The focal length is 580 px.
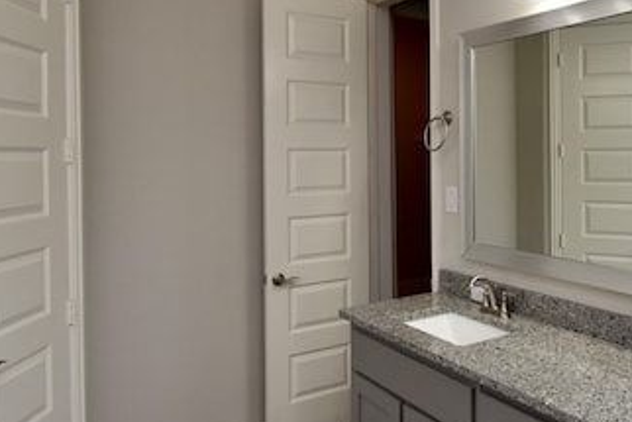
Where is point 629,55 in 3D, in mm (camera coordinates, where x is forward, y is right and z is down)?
(1631, 969, -477)

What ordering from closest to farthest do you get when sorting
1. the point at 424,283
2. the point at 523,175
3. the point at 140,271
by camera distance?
the point at 523,175 → the point at 140,271 → the point at 424,283

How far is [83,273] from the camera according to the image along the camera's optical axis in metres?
2.40

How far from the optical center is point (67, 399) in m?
2.33

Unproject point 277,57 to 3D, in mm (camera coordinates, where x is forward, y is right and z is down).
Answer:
(2738, -174, -734)

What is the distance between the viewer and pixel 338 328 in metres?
3.02

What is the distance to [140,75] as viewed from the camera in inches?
104

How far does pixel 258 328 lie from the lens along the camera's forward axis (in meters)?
3.01

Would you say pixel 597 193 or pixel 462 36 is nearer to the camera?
pixel 597 193

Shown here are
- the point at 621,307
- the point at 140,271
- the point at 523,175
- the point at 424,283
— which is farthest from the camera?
the point at 424,283

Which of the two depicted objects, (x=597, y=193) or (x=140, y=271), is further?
(x=140, y=271)

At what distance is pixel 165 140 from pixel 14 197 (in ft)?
2.74

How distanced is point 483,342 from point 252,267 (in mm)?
1435

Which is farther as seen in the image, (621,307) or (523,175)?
(523,175)

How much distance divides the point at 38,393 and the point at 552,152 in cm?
193

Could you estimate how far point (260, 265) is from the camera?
298cm

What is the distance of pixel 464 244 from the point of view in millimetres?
2355

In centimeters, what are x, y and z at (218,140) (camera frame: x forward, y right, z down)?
(283, -45, -35)

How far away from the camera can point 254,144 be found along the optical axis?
2.91 m

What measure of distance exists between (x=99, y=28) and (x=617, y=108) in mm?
2099

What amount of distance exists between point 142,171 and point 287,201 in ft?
2.15

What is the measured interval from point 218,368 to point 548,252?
1700 millimetres

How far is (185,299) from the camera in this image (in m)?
2.83
